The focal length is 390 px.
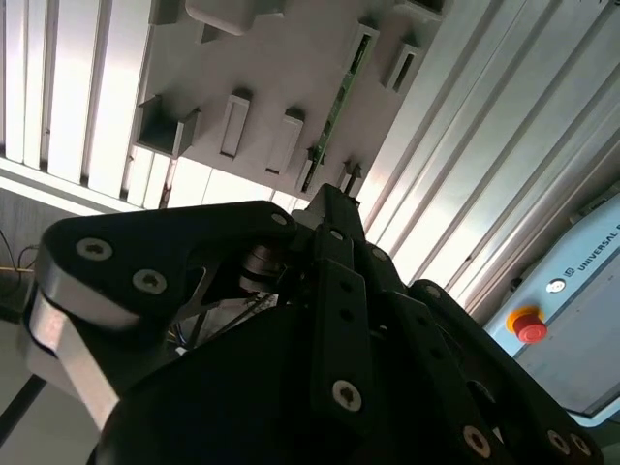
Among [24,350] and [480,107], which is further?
[480,107]

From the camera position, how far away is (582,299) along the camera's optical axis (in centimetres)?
38.3

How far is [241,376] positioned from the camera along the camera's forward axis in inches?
2.74

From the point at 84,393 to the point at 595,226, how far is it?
1.310 ft

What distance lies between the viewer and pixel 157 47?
306 mm

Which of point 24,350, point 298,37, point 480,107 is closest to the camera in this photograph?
point 24,350

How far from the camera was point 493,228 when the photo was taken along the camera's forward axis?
0.387 metres

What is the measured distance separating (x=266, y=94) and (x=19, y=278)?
166.4 centimetres

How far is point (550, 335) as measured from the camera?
41.1 centimetres

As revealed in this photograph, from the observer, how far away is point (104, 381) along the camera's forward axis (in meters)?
0.065

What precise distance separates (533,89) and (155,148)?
0.316m

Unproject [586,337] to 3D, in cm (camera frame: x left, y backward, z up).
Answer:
(-30.3, -41.3, -11.8)

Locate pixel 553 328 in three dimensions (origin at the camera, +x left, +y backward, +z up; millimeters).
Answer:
(-261, -405, -106)

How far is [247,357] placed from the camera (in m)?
0.074

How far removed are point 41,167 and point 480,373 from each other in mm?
427

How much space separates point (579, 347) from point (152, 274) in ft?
1.620

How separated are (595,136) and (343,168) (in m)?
0.223

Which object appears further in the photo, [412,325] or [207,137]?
[207,137]

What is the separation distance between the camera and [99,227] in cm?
8.1

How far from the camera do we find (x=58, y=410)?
1401 millimetres

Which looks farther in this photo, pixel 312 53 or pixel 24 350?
pixel 312 53

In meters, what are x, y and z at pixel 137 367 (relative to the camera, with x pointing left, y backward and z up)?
(0.031, -0.070, -0.025)

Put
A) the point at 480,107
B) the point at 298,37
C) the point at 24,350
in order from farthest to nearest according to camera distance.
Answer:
the point at 480,107 > the point at 298,37 > the point at 24,350
